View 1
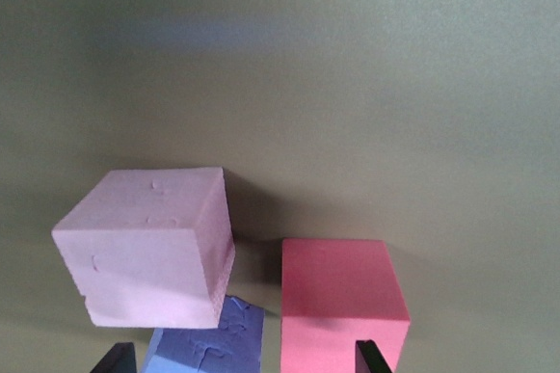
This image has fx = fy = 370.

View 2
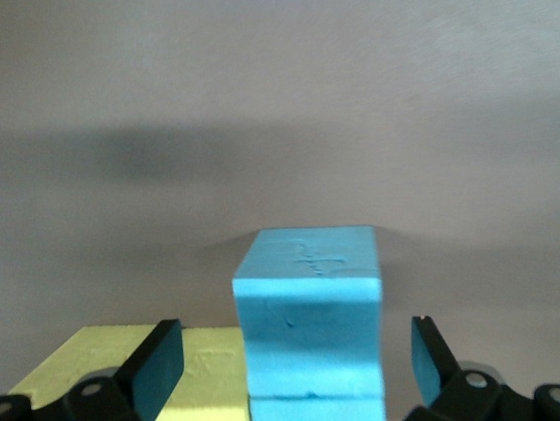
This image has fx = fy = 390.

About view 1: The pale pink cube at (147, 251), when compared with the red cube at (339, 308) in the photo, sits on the left.
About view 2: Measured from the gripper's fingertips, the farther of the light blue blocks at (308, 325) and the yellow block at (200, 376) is the yellow block.
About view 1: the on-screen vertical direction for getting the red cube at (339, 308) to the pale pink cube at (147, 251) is up
